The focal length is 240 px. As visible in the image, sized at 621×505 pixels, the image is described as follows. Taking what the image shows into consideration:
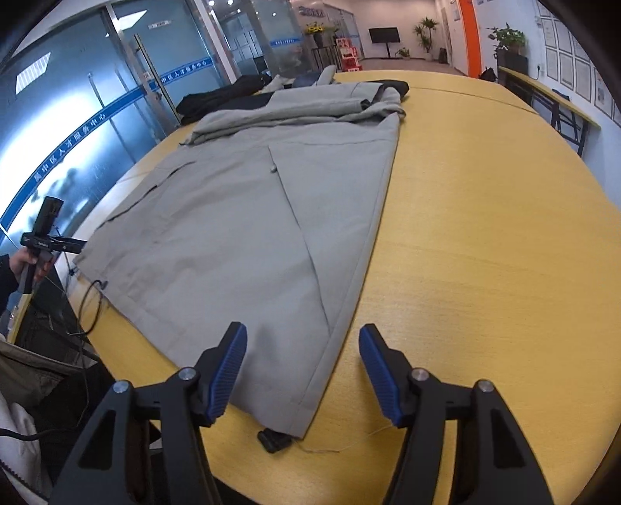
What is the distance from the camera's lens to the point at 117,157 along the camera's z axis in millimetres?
1270

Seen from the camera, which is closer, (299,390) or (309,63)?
(299,390)

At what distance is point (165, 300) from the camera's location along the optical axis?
195 millimetres

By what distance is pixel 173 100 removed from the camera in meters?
1.496

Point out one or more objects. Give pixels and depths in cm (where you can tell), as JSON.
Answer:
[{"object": "jacket", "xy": [248, 201]}, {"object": "side table", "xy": [544, 97]}, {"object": "black garment", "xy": [220, 97], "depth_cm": 74.9}]

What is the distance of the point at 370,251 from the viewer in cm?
16.9

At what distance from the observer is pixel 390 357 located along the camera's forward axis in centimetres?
8.6

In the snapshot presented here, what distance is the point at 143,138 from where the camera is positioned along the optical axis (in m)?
1.413

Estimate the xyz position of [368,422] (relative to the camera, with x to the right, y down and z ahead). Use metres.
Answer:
(0.036, 0.083, 0.104)

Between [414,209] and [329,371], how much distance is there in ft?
0.478

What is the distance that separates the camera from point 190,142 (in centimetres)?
47.8

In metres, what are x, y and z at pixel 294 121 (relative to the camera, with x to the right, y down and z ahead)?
(-0.013, -0.260, 0.370)

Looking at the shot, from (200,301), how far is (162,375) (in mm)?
71

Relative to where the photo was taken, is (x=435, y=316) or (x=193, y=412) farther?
(x=435, y=316)

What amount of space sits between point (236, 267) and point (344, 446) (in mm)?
154

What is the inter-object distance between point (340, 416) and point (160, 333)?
6.22 inches

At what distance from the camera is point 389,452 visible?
3.55 inches

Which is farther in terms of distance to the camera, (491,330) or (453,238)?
(453,238)
